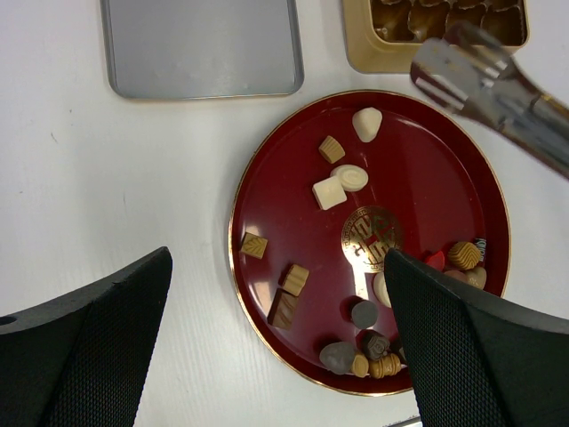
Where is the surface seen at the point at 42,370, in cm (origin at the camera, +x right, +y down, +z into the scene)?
(-4.9, 3.1, 6.9)

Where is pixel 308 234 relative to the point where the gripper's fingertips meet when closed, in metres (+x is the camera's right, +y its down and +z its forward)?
(0.026, 0.001, 0.200)

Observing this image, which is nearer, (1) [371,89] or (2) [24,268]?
(2) [24,268]

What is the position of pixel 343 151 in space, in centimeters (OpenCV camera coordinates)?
(5.8, -6.4, 34.9)

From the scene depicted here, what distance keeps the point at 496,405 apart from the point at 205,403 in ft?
1.006

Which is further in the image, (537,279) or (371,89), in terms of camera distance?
(537,279)

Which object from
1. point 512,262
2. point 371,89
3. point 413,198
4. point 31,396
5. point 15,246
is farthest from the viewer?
point 512,262

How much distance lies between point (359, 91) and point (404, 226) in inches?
5.82

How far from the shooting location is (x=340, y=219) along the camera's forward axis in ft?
1.173

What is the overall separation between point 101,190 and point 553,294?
510 mm

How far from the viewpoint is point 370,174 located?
367 millimetres

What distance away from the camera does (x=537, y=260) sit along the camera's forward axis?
0.410 metres

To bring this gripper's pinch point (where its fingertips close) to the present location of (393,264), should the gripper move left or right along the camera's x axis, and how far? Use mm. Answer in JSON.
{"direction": "right", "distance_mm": 47}

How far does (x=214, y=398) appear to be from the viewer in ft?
1.065

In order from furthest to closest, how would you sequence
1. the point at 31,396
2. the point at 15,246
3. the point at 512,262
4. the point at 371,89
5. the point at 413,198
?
the point at 512,262
the point at 413,198
the point at 371,89
the point at 15,246
the point at 31,396

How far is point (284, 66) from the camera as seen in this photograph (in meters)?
0.357

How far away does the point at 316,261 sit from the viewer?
1.146ft

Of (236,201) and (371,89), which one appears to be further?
(371,89)

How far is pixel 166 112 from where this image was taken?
13.07 inches

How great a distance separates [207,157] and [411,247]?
23.1 centimetres

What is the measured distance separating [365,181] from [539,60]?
0.957 ft

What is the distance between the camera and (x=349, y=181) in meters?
0.349

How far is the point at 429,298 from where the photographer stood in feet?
0.346

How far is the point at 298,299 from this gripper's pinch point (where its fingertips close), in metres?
0.197

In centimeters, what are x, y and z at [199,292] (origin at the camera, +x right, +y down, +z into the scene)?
(-8.1, 7.2, 32.8)

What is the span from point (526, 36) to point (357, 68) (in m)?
0.174

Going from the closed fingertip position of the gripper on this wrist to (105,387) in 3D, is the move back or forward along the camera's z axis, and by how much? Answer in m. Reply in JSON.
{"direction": "back", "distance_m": 0.056}
